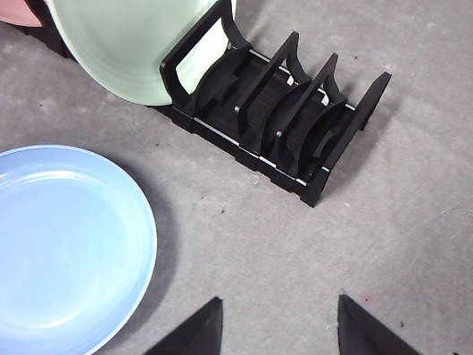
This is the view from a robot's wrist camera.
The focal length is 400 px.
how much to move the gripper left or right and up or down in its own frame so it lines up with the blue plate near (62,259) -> It's 18.9 centimeters to the left and 9.3 centimeters down.
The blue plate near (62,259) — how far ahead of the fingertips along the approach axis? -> 21.0 centimeters more.
